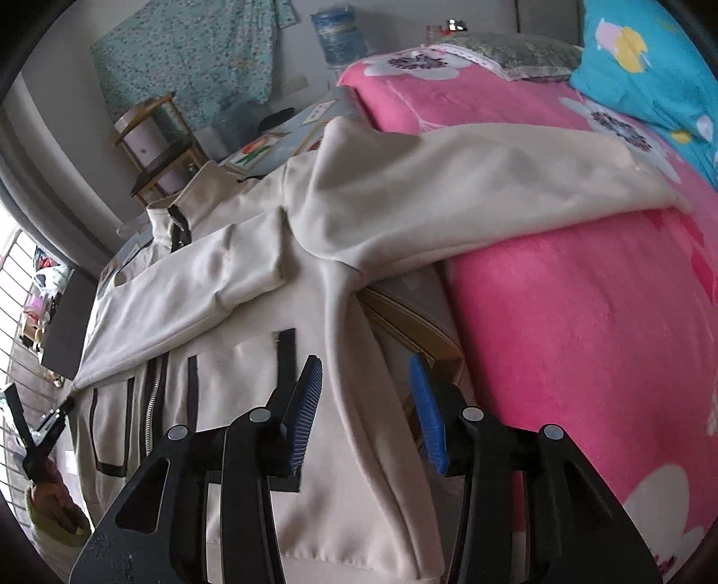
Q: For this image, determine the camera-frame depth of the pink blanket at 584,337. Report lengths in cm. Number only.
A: 12.9
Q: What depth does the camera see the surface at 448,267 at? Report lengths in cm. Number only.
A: 20.2
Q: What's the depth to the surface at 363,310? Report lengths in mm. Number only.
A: 186
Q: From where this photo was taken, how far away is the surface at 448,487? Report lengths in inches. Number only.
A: 5.1
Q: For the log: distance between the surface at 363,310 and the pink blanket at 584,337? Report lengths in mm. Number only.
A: 146
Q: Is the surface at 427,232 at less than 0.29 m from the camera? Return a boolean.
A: True
